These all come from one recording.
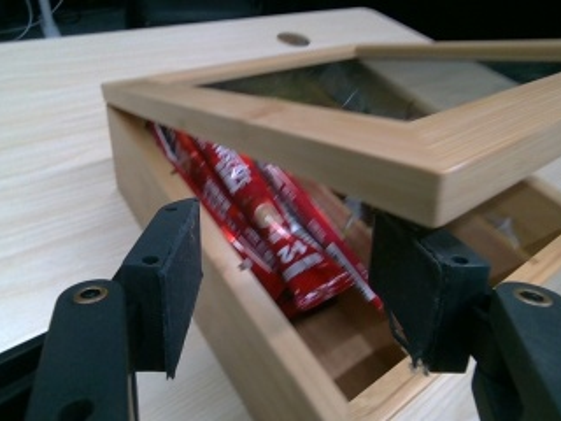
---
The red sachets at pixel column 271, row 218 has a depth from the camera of 0.187 metres.
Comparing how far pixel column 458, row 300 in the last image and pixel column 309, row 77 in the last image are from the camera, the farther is pixel column 309, row 77 in the last image.
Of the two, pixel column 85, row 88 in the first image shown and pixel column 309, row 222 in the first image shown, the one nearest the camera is pixel column 309, row 222 in the first image shown.
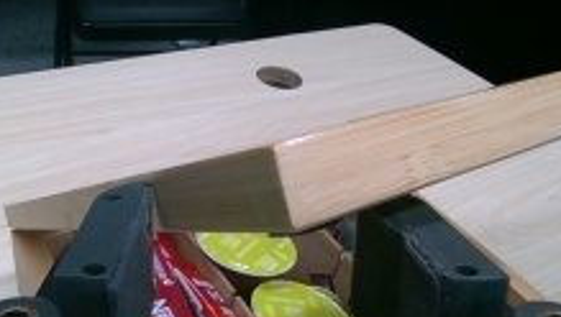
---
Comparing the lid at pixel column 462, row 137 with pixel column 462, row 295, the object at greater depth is the lid at pixel column 462, row 137.
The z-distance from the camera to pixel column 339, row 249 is 0.296 metres.
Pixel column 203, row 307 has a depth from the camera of 0.242 metres.
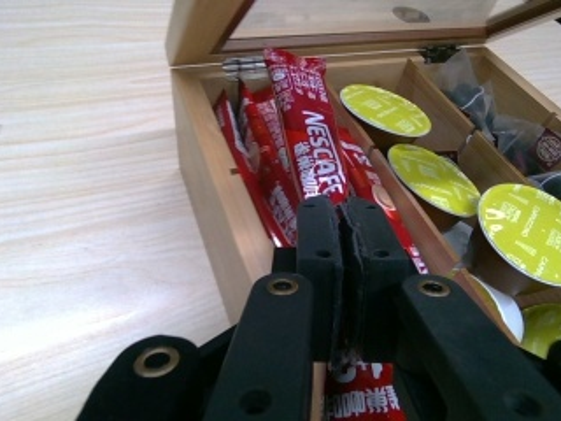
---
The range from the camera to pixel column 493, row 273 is 0.160 metres.
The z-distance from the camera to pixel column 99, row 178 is 0.245 metres.
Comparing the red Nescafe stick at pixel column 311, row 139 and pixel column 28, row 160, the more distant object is pixel column 28, row 160.
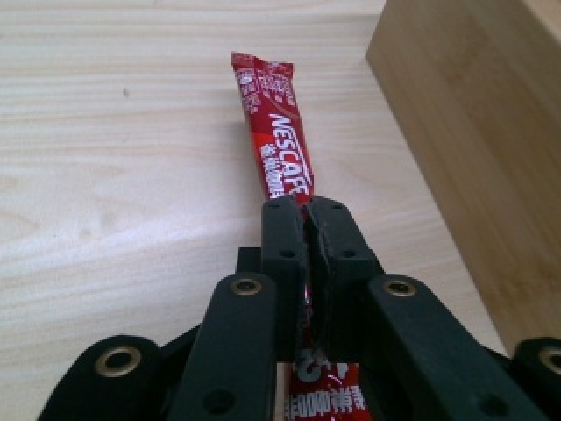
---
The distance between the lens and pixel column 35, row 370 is 0.111 metres.
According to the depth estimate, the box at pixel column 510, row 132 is 0.122 metres from the camera.
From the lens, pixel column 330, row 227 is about 0.090 metres away.
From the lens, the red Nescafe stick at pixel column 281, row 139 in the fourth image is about 0.119 metres away.
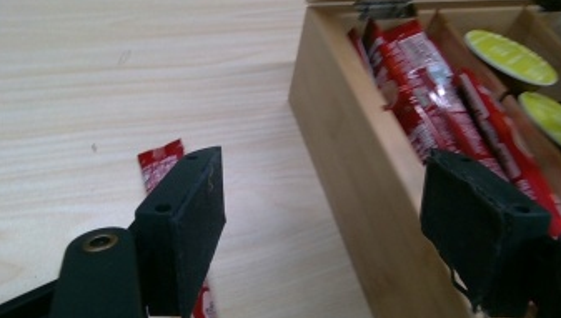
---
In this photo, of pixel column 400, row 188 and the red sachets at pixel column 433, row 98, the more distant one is the red sachets at pixel column 433, row 98.
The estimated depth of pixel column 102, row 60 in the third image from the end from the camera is 0.323 metres.
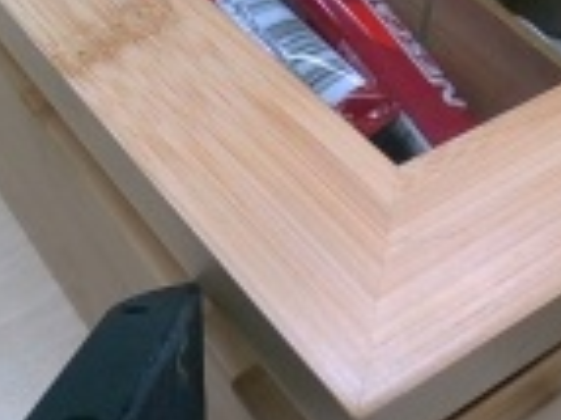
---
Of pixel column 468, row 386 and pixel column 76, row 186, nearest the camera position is pixel column 468, row 386.
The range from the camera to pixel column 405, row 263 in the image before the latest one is 0.142 metres.
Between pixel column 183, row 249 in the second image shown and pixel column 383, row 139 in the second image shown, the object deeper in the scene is pixel column 183, row 249 in the second image shown.
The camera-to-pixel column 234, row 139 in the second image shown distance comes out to 0.497 metres.
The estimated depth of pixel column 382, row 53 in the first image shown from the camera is 0.334 metres.
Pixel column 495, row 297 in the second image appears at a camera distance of 0.072 metres.
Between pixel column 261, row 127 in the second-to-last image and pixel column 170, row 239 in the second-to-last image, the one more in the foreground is pixel column 170, row 239 in the second-to-last image.
